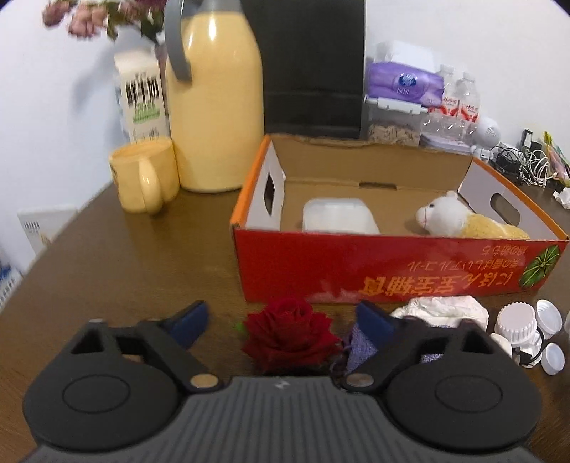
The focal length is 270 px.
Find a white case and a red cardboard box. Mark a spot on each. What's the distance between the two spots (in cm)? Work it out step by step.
White case: pixel (338, 215), depth ≈ 23.0 cm
Red cardboard box: pixel (391, 267), depth ≈ 17.2 cm
Offset across the image ≈ 4.8 cm
Depth offset = 23.0 - 17.2 = 5.8 cm
Straight-line distance = sqrt(offset across the image^2 + depth offset^2) = sqrt(4.8^2 + 5.8^2) = 7.5 cm
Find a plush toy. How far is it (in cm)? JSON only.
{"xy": [459, 220], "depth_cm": 21.3}
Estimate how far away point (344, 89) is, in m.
0.41
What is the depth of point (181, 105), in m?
0.29
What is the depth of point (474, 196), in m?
0.33
